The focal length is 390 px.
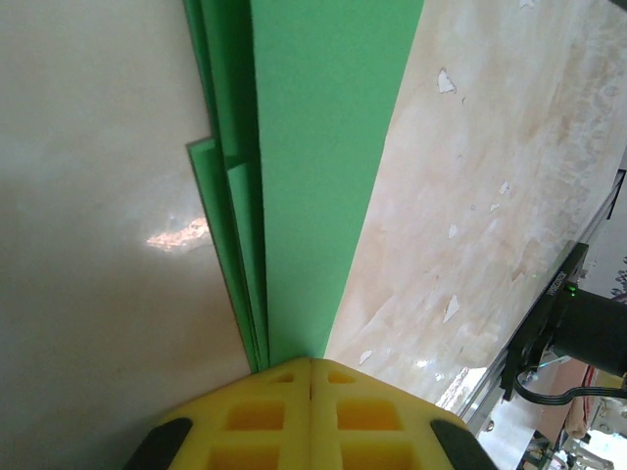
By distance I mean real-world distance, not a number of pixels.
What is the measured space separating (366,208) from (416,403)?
1.64 inches

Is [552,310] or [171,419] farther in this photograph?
[552,310]

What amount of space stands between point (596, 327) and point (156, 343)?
14.78 inches

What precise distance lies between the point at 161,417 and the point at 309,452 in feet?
0.09

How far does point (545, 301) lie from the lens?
332mm

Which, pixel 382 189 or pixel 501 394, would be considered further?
pixel 501 394

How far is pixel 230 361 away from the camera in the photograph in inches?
2.96

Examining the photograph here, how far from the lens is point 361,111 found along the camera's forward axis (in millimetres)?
75

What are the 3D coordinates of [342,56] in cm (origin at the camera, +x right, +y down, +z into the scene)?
(0.6, -3.1, 6.6)

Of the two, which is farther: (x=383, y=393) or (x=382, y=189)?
(x=382, y=189)

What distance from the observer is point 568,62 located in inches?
7.06

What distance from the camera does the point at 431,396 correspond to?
0.18 m

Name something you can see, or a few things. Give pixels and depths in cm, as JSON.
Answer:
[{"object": "layered green paper", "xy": [313, 147], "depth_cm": 6.9}]

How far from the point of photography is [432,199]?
0.12 m

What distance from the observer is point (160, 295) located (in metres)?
0.06

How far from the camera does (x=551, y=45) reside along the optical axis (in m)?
0.15

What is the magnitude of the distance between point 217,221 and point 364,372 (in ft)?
0.26

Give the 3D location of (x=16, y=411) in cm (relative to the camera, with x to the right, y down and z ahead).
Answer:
(-3.7, 2.2, 4.9)
